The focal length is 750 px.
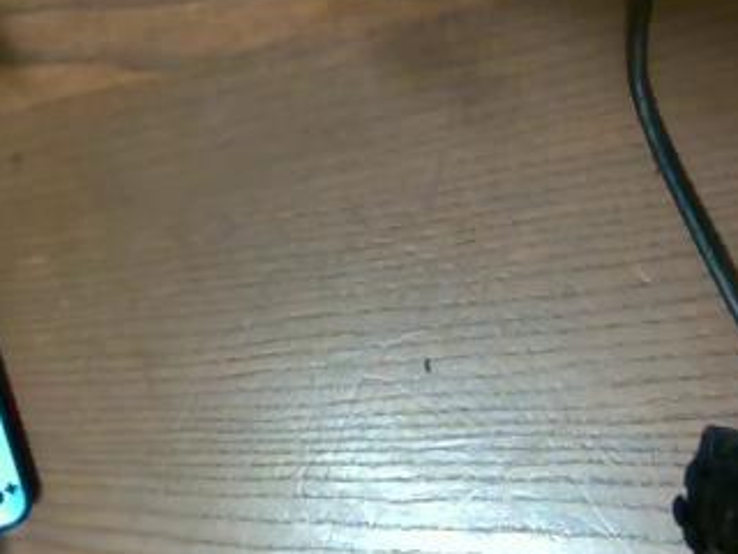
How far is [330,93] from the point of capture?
8.64 inches

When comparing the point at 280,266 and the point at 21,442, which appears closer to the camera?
the point at 280,266

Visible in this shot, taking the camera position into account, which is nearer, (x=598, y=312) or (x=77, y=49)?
(x=598, y=312)

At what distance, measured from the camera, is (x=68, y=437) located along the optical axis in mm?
256

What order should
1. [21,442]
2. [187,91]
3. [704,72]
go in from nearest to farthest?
[704,72], [187,91], [21,442]

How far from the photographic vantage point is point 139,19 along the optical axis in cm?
22.8

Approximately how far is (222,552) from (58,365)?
0.09 m

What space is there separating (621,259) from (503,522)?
84 mm

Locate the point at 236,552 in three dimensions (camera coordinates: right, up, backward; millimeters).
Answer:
(-44, -91, -248)

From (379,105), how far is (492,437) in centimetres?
10.2

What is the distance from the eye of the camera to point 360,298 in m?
0.23

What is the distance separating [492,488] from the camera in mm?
227

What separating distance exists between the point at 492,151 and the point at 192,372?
117 millimetres

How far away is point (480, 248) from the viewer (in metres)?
0.22

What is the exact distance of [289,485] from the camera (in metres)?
0.24

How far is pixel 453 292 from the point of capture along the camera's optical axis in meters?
0.22

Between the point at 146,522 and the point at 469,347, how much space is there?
12.8 cm

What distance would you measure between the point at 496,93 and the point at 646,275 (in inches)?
2.50

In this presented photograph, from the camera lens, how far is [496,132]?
0.21m

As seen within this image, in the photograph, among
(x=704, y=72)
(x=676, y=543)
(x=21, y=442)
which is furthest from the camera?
(x=21, y=442)

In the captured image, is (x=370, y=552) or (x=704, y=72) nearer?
(x=704, y=72)

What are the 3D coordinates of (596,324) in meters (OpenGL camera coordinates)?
(0.061, -0.013, -0.214)

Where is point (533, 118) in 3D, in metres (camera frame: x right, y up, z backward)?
(0.044, 0.043, -0.209)
